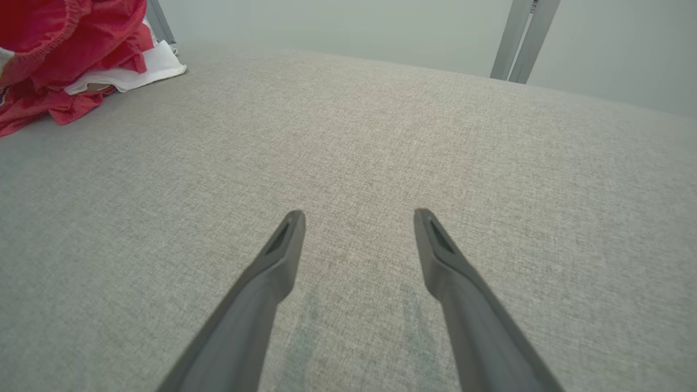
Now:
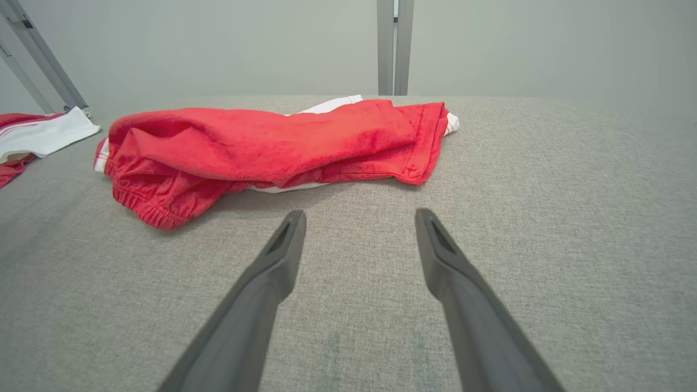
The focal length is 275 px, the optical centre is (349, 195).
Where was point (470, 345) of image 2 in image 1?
on the gripper
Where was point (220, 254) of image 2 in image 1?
[322, 288]
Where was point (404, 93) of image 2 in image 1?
[522, 81]
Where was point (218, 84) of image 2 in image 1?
[308, 39]
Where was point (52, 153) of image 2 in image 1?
[133, 89]
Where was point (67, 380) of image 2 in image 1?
out of view
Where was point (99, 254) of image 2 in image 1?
[167, 239]
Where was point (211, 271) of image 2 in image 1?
[309, 312]
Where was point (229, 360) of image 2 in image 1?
on the gripper
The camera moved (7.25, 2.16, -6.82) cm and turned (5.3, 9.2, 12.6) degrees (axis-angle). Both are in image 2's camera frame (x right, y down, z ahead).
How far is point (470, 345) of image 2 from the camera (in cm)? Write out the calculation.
In image 1: it moves with the camera, so can't triangulate
Estimated depth ≈ 6.3 cm
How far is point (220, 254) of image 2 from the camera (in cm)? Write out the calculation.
In image 1: (322, 288)
Lens distortion: small
With the camera's turn undone = (322, 288) rotated by (-5.3, -9.2, -12.6) degrees = (300, 329)
Parallax in x = 300 - 220 = 80 px
Pixels from centre = 300 - 349 = -49 px
Depth = (focal length * move right - pixels from centre * move ahead) / parallax = (275 * 7.25 - (-49) * (-6.82)) / 80 = (1993.75 - 334.18) / 80 = 1659.57 / 80 = 20.7 cm
